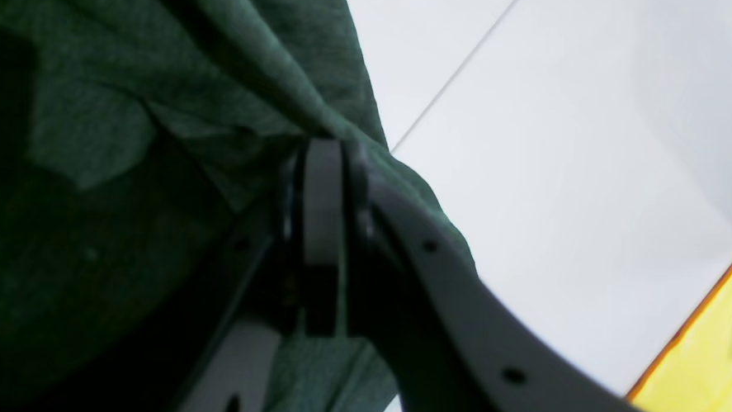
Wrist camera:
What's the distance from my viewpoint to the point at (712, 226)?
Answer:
34.9 cm
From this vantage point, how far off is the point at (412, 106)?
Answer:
17.4 cm
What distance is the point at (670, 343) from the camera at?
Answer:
39.5 cm
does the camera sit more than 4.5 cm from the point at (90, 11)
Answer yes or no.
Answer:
yes
